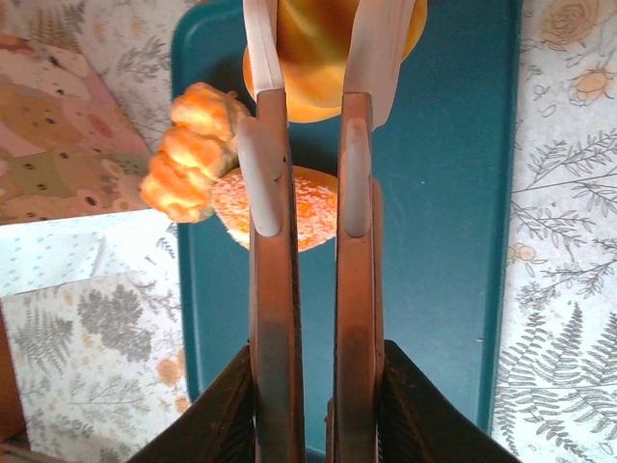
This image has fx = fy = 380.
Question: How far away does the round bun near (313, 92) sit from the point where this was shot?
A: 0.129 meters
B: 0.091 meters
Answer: A

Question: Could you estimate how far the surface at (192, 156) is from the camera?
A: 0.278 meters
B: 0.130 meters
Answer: A

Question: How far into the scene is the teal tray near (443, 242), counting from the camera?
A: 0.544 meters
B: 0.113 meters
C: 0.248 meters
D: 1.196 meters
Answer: C

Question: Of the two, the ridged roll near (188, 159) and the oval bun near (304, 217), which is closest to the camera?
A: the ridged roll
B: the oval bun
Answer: B

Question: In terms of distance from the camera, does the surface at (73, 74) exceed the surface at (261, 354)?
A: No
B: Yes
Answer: B

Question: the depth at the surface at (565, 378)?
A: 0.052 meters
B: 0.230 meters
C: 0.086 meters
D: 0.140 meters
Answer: B

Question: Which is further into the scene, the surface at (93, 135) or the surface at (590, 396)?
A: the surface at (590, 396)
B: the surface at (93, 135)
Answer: B

